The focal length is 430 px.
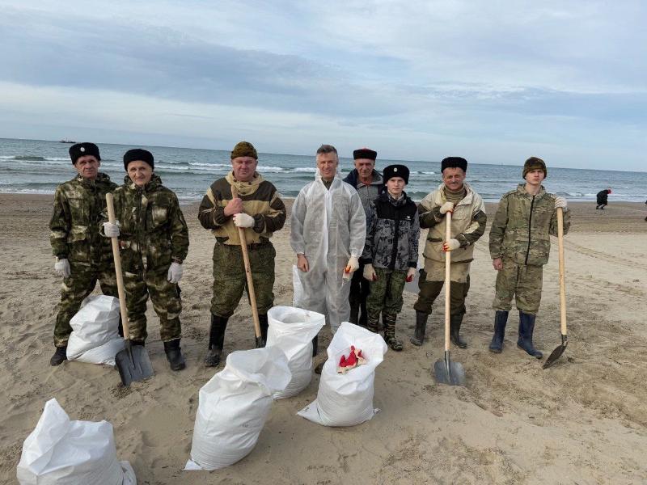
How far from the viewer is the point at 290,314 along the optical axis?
3.61 meters

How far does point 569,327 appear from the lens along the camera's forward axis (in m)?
5.33

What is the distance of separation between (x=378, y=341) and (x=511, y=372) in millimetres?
1824

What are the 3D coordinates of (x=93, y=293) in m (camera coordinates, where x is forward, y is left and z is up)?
(6.04, 3.24, -0.72)

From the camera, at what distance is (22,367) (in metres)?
3.86

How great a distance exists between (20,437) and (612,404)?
4591 millimetres

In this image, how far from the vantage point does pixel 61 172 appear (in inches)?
939

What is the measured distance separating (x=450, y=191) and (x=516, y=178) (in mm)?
54505

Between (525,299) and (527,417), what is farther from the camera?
(525,299)

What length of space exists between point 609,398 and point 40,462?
164 inches

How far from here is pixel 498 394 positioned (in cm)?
373

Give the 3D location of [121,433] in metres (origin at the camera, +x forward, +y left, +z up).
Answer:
(3.01, 1.42, -1.34)

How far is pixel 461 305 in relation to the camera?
4625 mm

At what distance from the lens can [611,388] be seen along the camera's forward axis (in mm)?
3855

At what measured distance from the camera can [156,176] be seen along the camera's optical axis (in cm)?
381

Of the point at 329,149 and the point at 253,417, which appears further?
the point at 329,149

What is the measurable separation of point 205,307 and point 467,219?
3422 millimetres

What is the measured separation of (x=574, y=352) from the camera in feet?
15.1

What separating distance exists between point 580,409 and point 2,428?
4429mm

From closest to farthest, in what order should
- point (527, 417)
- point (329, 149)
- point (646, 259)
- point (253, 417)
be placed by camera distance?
point (253, 417) < point (527, 417) < point (329, 149) < point (646, 259)

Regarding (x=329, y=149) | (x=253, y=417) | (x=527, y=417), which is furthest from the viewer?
(x=329, y=149)

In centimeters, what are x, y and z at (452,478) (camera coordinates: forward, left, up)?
(264, -79, -145)
